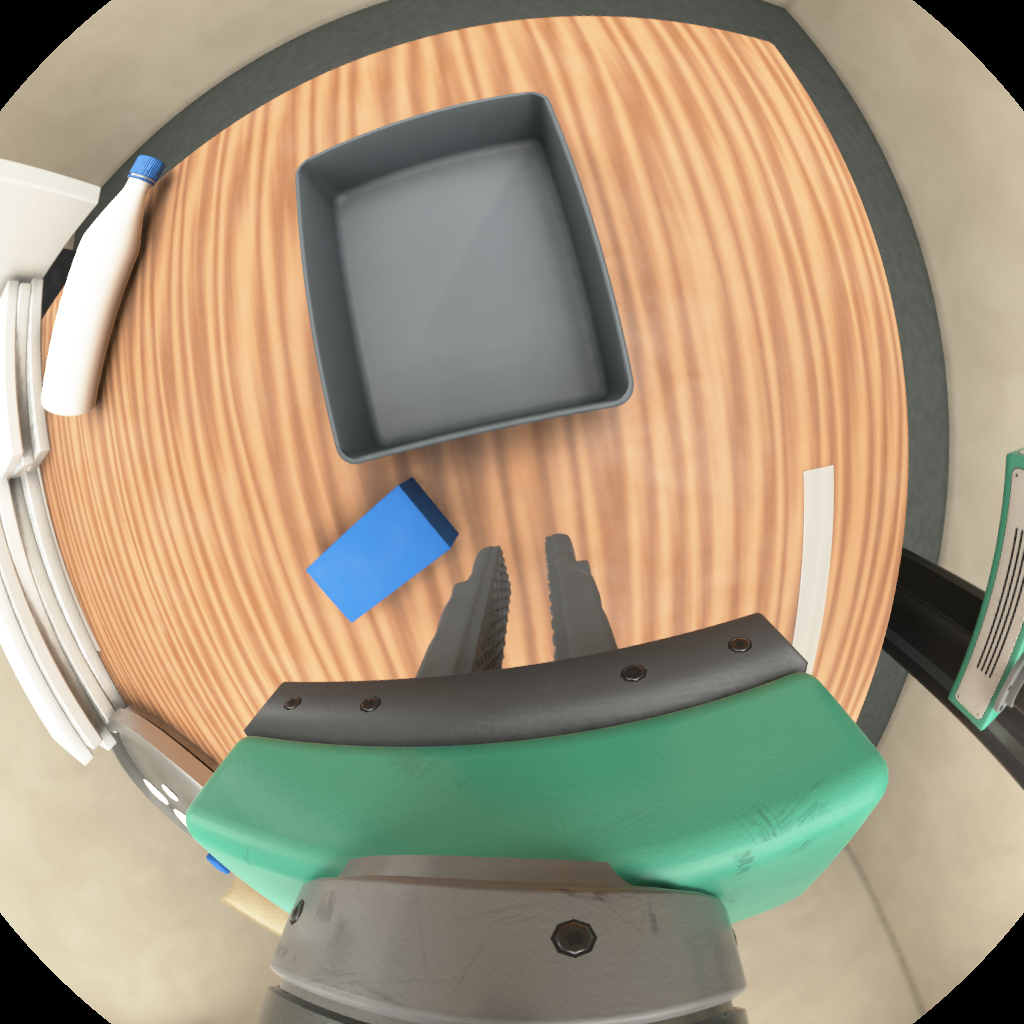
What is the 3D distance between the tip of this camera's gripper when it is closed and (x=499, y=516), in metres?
0.052

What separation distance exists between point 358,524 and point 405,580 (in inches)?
1.62

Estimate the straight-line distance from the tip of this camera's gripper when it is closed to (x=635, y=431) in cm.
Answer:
9.8

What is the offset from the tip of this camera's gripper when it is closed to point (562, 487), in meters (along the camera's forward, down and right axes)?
(0.038, -0.038, 0.021)

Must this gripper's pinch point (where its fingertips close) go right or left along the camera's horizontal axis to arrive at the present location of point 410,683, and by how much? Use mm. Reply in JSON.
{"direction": "left", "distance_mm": 28}

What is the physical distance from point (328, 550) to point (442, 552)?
0.070m

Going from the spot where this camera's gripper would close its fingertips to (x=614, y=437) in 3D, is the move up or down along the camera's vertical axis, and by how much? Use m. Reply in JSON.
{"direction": "up", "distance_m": 0.066}

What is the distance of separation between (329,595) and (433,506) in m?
0.087

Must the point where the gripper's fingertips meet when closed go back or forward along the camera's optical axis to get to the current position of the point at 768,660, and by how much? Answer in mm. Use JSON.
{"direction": "back", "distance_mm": 130}

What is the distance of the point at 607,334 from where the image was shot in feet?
0.559

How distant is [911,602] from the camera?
393 mm

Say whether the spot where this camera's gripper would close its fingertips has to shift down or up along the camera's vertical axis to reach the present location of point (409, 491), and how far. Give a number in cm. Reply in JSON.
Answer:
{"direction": "up", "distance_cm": 3.6}

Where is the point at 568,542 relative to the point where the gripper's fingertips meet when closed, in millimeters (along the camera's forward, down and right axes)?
(-19, -12, 17)

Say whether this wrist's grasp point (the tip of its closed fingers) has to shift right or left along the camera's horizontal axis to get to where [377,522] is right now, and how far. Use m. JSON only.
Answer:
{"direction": "left", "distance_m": 0.081}

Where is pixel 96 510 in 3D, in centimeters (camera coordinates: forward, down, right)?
(25.1, -0.2, -44.7)

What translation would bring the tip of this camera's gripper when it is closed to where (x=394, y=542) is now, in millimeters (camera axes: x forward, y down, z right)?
(24, -8, -72)

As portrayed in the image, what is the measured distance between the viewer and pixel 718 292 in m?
0.185

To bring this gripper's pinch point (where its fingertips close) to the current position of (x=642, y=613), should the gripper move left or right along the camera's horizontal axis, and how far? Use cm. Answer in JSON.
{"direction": "right", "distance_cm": 7.8}

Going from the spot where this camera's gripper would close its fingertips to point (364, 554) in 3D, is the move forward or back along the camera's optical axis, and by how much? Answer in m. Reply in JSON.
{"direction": "forward", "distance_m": 0.027}

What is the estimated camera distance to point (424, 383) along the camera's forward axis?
20.7 cm
